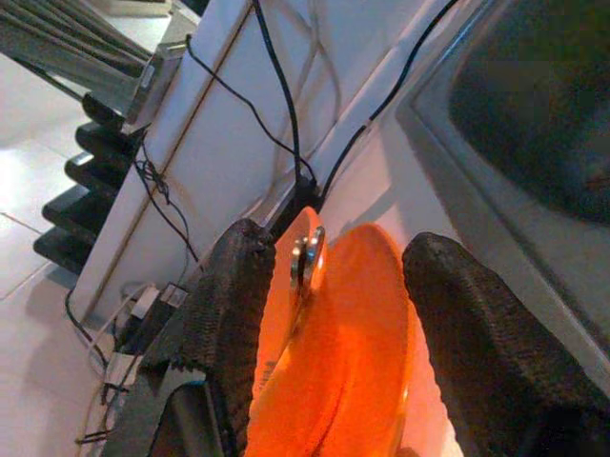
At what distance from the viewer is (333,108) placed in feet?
1.592

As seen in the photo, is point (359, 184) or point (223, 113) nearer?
point (359, 184)

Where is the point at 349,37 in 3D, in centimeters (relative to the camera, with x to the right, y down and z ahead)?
(4.7, -22.5, 44.0)

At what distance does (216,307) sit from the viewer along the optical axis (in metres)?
0.068

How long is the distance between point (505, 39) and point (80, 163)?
626 mm

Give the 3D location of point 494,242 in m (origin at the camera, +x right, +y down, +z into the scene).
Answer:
(0.085, 0.005, 0.174)

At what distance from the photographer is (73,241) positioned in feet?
2.310

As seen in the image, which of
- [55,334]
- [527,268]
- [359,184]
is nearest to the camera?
[527,268]

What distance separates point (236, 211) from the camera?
56.4 centimetres

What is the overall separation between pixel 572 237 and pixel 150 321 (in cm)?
56.0

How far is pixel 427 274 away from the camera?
0.295ft

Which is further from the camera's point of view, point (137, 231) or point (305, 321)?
point (137, 231)

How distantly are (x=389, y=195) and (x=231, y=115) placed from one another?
26.4 cm

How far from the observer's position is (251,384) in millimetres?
76

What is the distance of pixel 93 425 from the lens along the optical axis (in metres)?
0.619

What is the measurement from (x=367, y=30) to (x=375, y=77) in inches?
2.06

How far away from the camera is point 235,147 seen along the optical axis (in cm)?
51.0

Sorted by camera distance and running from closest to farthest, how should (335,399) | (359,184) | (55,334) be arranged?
(335,399) → (359,184) → (55,334)

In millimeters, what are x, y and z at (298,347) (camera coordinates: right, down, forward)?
(-5, 58, 191)

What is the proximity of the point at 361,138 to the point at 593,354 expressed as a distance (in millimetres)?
398

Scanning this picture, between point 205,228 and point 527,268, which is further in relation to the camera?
point 205,228

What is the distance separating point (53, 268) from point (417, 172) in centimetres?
76.9

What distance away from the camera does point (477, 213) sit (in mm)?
199
